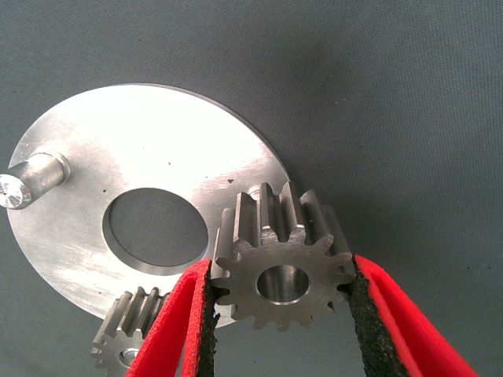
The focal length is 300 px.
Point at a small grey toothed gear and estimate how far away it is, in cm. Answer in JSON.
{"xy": [281, 258], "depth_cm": 8.1}
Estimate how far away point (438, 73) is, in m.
0.117
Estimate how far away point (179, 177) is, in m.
0.129
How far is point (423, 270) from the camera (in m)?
0.160
